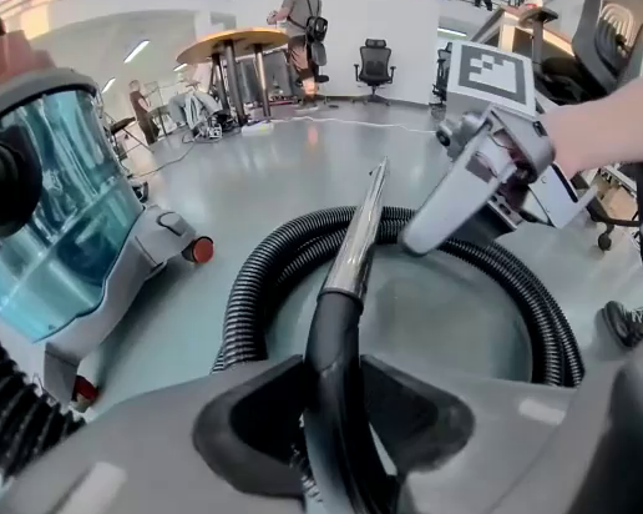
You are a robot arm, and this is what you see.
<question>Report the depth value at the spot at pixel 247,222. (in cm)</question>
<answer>About 36.3 centimetres</answer>
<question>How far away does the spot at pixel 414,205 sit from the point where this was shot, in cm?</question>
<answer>About 37.3 centimetres</answer>
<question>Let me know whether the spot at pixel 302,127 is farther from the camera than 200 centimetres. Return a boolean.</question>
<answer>False</answer>
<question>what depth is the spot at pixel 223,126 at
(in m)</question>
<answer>About 1.213 metres</answer>
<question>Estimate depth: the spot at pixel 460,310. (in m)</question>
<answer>About 0.206 metres</answer>
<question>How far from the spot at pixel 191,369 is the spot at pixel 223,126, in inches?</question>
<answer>About 64.9 inches</answer>
